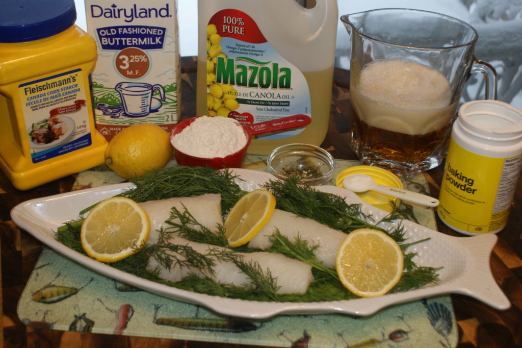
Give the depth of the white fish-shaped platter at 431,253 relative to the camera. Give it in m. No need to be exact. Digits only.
0.77
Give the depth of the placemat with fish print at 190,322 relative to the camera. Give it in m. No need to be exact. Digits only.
0.72
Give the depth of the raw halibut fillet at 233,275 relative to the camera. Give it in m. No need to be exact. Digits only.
0.74
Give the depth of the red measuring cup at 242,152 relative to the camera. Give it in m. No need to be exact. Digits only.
0.88
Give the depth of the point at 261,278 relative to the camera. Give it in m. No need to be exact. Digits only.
0.72
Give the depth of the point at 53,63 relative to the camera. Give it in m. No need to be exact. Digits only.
0.81
